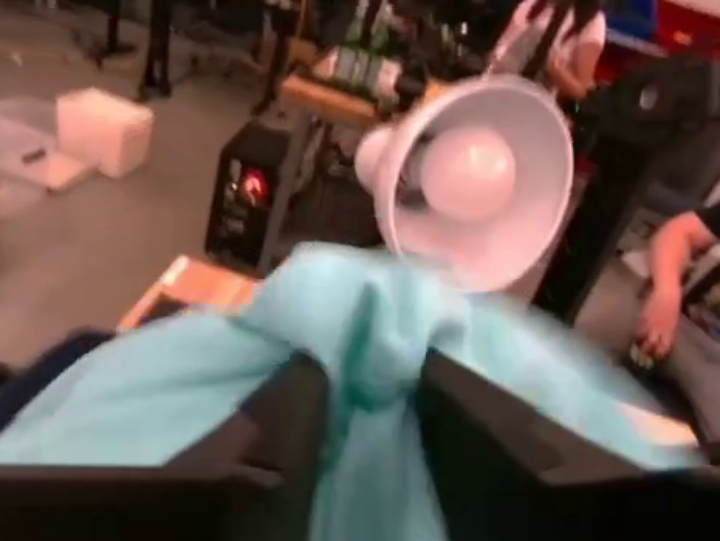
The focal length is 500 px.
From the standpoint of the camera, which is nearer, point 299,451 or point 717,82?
point 299,451

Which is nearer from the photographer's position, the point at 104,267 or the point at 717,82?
the point at 717,82

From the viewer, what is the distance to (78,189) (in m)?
2.244

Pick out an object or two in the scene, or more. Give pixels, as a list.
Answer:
- turquoise garment [369,358]

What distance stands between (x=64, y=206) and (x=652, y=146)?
2.282 m

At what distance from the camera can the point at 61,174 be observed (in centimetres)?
218.0

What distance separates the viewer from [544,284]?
0.501 meters

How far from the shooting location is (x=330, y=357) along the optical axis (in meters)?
0.097

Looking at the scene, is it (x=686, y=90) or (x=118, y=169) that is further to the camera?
(x=118, y=169)

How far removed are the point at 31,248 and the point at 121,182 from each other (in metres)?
0.710

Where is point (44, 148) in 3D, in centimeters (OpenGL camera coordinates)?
(-142.7, 55.4, -214.8)

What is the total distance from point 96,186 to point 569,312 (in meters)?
2.384

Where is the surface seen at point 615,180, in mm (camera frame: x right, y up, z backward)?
(210, 74, -433)

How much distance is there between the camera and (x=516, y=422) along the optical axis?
6.9 cm

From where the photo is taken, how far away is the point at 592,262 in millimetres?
467

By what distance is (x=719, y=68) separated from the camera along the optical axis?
360 millimetres

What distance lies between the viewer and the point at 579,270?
0.476m

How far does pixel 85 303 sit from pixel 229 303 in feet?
4.363
